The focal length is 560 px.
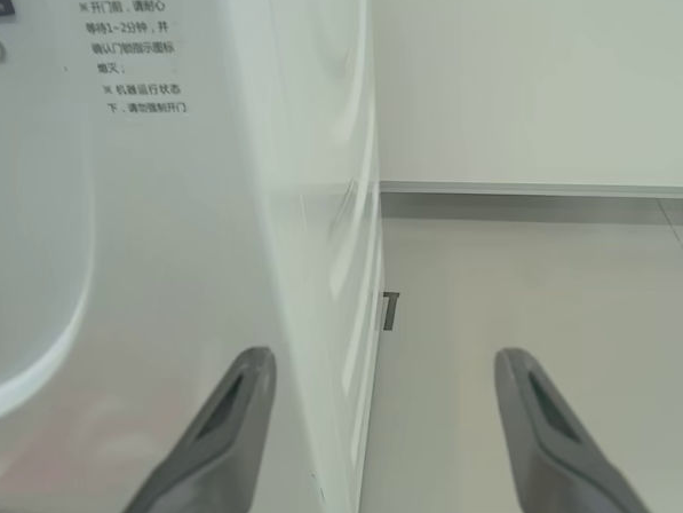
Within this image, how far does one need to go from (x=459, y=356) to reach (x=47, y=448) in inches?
19.54

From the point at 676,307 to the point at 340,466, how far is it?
573 millimetres

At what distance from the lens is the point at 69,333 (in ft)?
0.94

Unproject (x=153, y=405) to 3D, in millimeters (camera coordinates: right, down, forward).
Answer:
(-105, 83, 305)

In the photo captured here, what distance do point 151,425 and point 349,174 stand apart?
0.25 metres

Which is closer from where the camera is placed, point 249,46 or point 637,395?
point 249,46

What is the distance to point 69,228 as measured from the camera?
0.27 m

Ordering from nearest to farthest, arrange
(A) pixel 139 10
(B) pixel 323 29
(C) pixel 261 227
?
(A) pixel 139 10 < (C) pixel 261 227 < (B) pixel 323 29

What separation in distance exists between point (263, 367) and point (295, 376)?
0.622 feet

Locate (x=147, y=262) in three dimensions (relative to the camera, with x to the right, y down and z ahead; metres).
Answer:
(-0.086, 0.003, 0.253)

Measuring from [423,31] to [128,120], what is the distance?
2.204 ft

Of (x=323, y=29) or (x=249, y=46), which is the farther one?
(x=323, y=29)

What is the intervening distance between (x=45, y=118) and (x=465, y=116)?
703 mm

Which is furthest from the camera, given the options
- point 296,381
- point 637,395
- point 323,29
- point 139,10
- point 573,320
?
point 573,320

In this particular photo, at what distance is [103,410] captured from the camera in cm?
31.1

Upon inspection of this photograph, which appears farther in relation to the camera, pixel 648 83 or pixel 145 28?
pixel 648 83

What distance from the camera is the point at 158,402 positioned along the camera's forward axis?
304 millimetres

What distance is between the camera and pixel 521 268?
854mm

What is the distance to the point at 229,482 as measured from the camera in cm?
7.9

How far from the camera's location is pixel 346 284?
45.3 centimetres

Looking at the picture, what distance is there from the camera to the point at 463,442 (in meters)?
0.58

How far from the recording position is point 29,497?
0.37 meters

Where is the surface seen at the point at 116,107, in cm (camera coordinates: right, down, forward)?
(-8.3, -5.4, 21.8)
